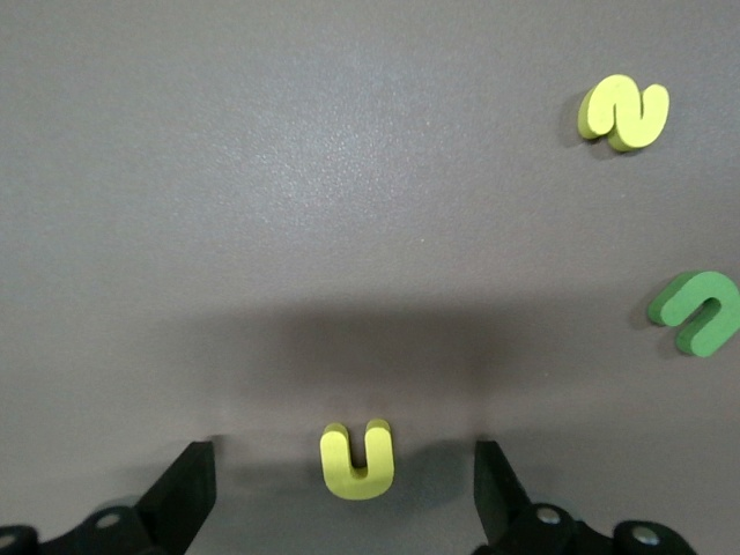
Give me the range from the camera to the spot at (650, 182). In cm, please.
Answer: about 14.5 centimetres
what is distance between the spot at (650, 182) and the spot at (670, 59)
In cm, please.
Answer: about 3.9 centimetres
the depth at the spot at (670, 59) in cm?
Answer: about 14.2 centimetres
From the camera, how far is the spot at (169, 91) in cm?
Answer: about 14.1 centimetres
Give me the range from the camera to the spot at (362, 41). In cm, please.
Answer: about 14.1 centimetres
